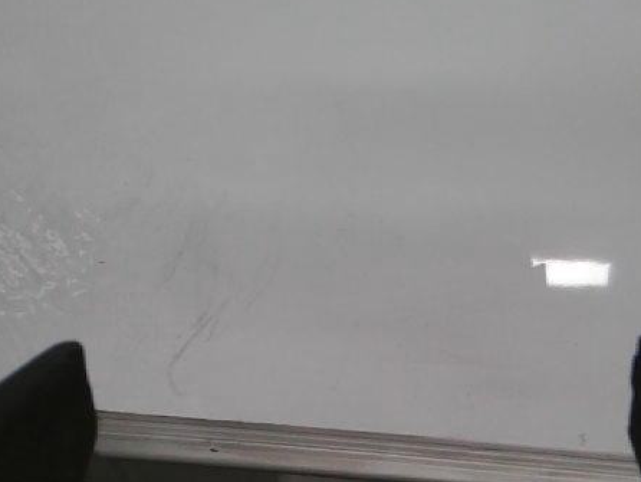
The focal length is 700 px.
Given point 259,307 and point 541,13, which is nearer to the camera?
point 541,13

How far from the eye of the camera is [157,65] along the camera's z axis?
0.32 meters

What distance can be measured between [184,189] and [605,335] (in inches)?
7.68

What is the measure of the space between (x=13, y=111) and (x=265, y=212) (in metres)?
0.13

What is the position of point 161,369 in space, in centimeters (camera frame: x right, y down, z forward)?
(-7.2, 5.8, 33.3)

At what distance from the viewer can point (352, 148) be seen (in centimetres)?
30.9

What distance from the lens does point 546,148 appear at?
0.29 m

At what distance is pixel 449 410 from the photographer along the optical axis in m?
0.31

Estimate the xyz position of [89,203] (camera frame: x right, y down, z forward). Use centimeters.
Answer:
(-10.6, -1.8, 33.4)

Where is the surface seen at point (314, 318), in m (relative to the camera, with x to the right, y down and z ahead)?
(-0.003, 0.034, 0.317)

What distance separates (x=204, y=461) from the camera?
327 mm

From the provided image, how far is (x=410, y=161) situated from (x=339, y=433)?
124 millimetres

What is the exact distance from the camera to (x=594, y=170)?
290 mm

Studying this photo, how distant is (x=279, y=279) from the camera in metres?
0.32

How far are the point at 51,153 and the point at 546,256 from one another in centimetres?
23.0

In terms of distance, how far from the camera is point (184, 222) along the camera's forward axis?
0.33m

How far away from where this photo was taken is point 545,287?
0.974 feet

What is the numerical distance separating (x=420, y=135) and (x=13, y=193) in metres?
0.19

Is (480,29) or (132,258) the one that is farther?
(132,258)

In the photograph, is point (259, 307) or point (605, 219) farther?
point (259, 307)

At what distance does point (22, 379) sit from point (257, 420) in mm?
232
